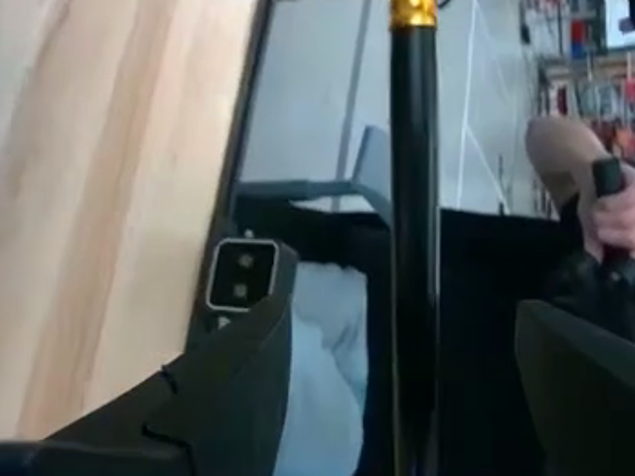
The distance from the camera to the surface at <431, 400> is 0.102 m.
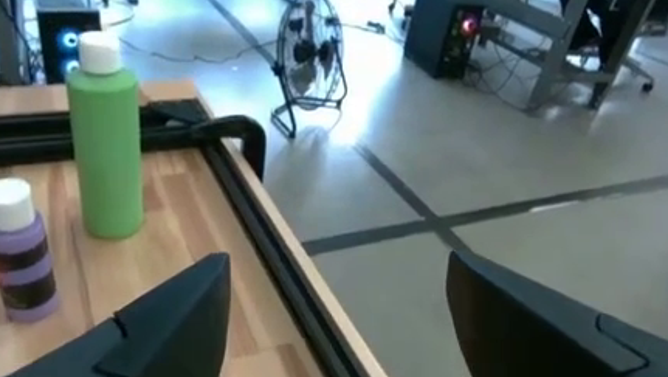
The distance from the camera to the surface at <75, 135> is 0.366 m.
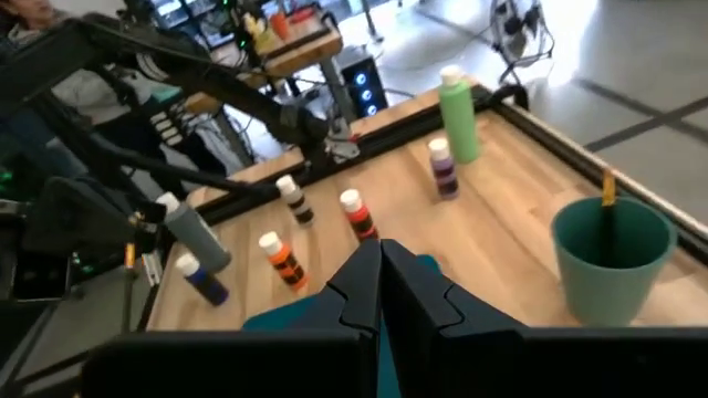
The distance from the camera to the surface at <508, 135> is 0.646 m.
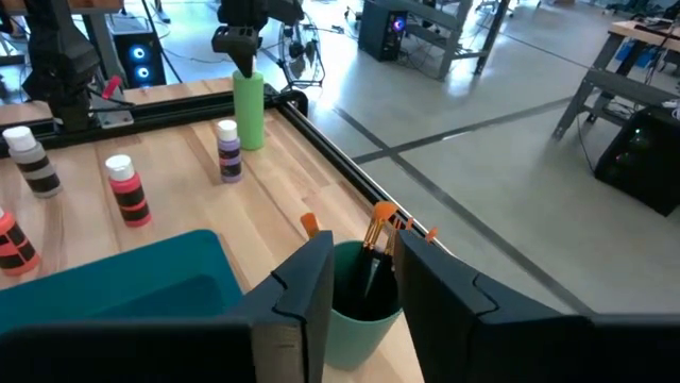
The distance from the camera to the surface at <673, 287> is 1.635 m.
